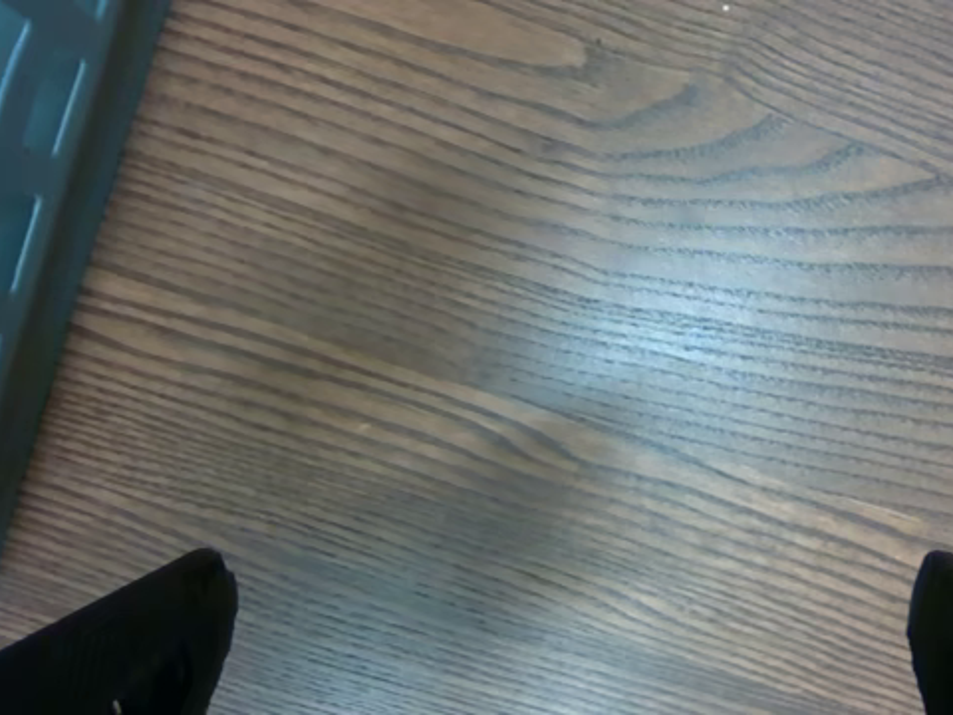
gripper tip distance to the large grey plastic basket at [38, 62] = 6.5 inches
